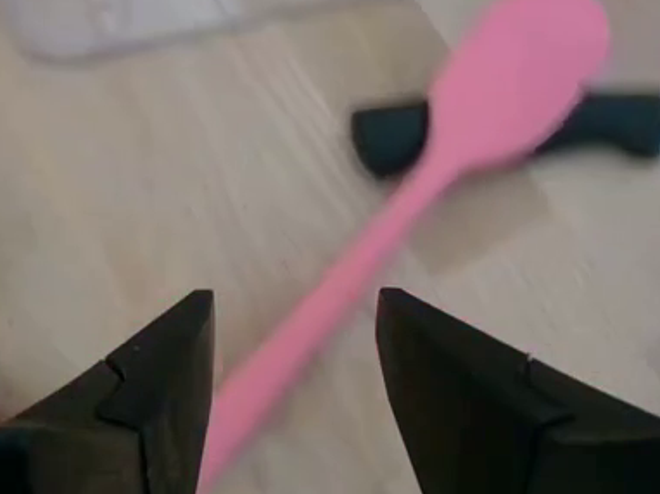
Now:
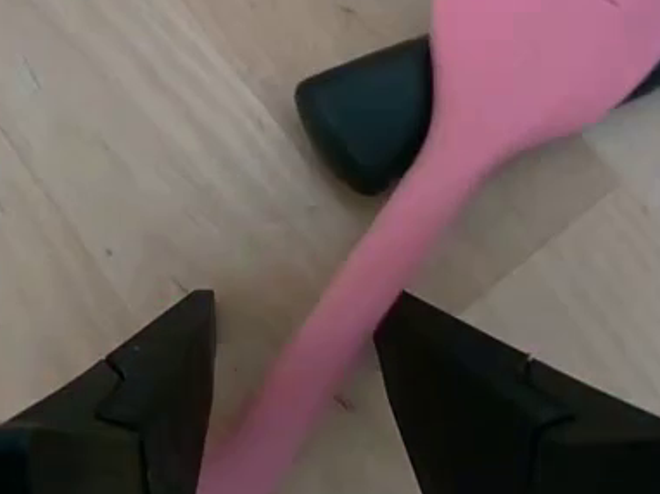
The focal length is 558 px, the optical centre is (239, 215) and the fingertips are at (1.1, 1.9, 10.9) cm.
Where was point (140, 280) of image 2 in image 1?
[261, 227]
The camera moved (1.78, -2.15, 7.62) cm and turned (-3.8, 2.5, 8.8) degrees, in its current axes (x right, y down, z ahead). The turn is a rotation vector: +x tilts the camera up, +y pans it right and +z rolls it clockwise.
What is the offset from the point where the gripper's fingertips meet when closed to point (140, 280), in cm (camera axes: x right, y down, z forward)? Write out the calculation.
In image 1: (261, 227)
Lens distortion: small
With the camera's turn undone = (261, 227) rotated by (3.8, -2.5, -8.8) degrees = (235, 188)
Shift in x = 235 − 140 = 95 px
Pixels from centre = 235 − 239 = -4 px
Depth = (focal length × move right − pixels from centre × move ahead) ÷ shift = (558 × 1.78 − (-4) × 7.62) ÷ 95 = (993.24 − (-30.48)) ÷ 95 = 1023.72 ÷ 95 = 10.8 cm
Right of the camera = (x − centre x) × depth ÷ focal length = (140 − 239) × 10.8 ÷ 558 = -1.9 cm
Down from the camera = (y − centre y) × depth ÷ focal length = (280 − 215) × 10.8 ÷ 558 = 1.3 cm
Offset = (right, down, depth) − fingertips = (-1.9, 1.3, 10.8) − (1.1, 1.9, 10.9) = (-3.0, -0.6, -0.1) cm
Between the fingers? maybe
